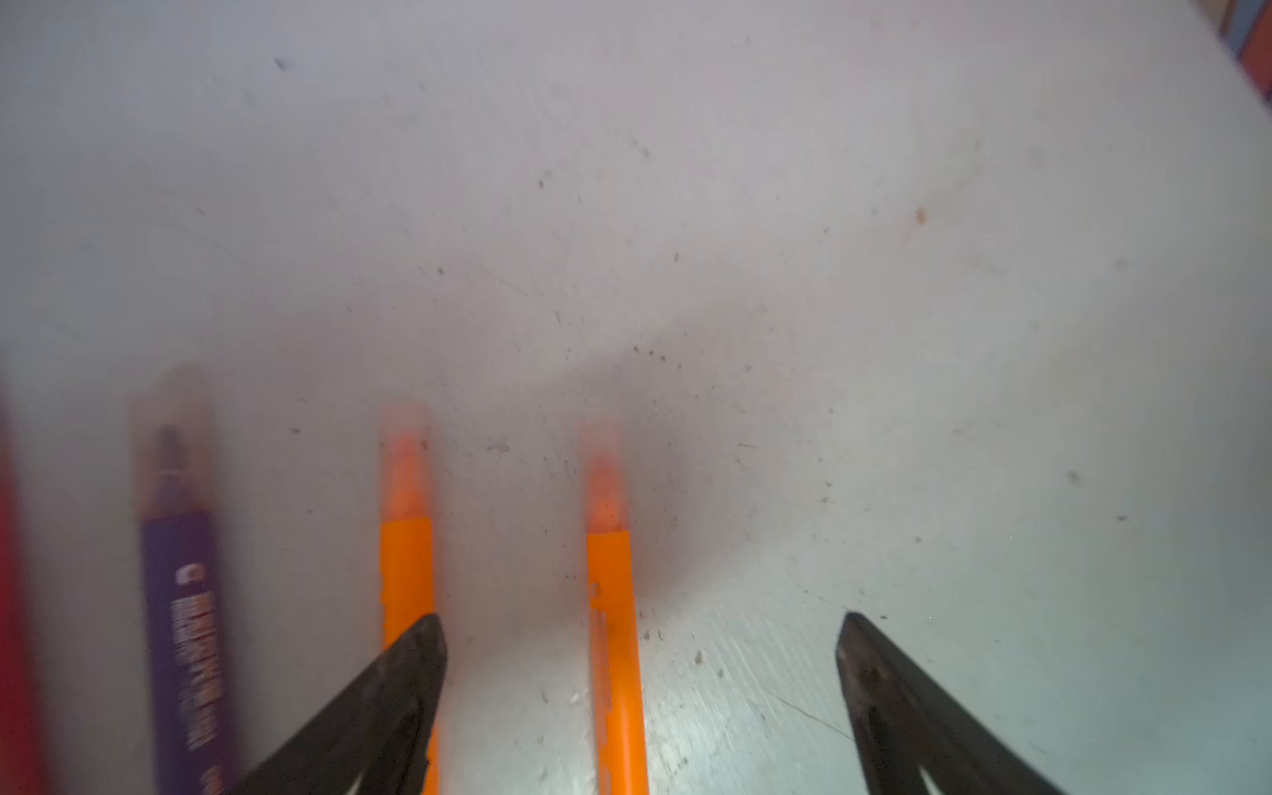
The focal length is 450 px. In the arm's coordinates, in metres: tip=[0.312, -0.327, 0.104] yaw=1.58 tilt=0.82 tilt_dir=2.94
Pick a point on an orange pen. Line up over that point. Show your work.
Orange pen: pixel (616, 619)
Where the gripper would land: (600, 609)
Error right in the picture ≈ 0.006 m
Error up in the picture ≈ -0.002 m
Picture right, in the arm's axes = (cos(yaw), sin(yaw)) = (cos(1.58), sin(1.58)) = (-0.009, 1.000)
Picture up, in the arm's axes = (-sin(yaw), cos(yaw)) = (-1.000, -0.009)
Move = error right · picture right + error up · picture up = 0.006 · (-0.009, 1.000) + (-0.002) · (-1.000, -0.009) = (0.002, 0.006) m
Goal = tip + move = (0.312, -0.327) + (0.002, 0.006) = (0.314, -0.321) m
Distance to move = √(0.002² + 0.006²) = 0.006 m
Lined up before moving (within 0.02 m)? 0.006 < 0.02, so yes
